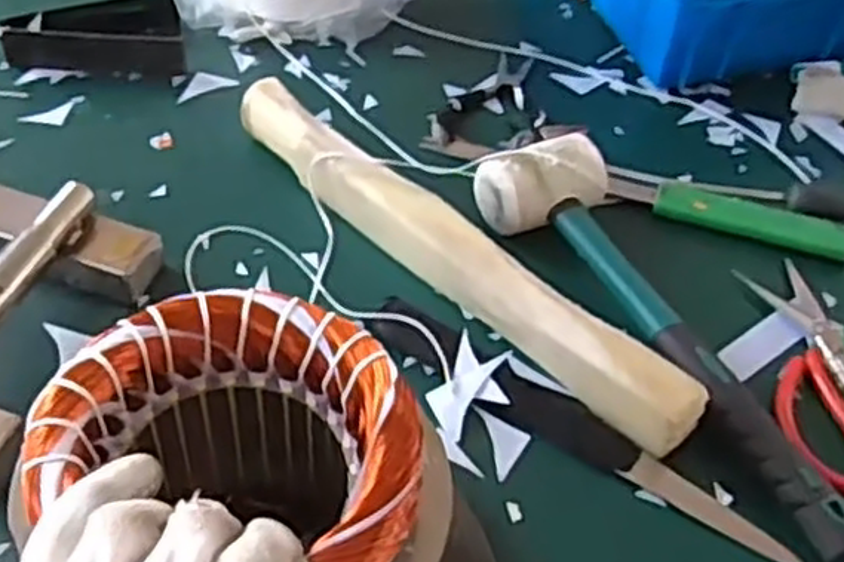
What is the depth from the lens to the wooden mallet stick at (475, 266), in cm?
57.0
